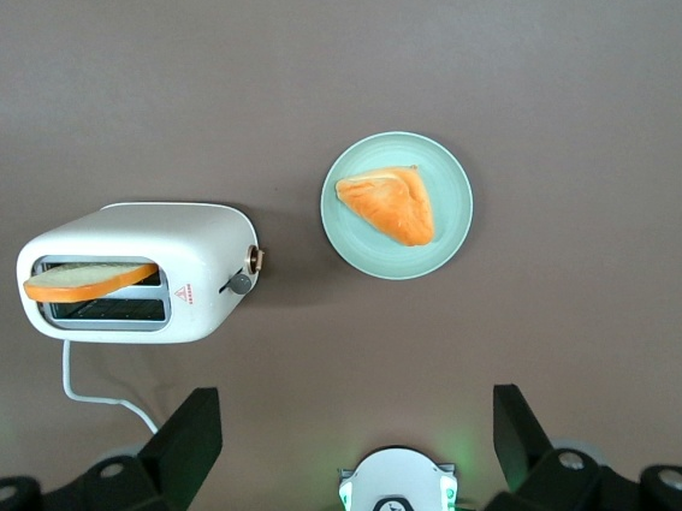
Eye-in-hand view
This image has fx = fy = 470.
how far the tiny dark-grey lever button at column 238, row 283 from gripper fingers
In centimeters, please. Reply in plain English.

Straight-line range from the fingertips to the tiny dark-grey lever button at column 238, row 283: 40.1 centimeters.

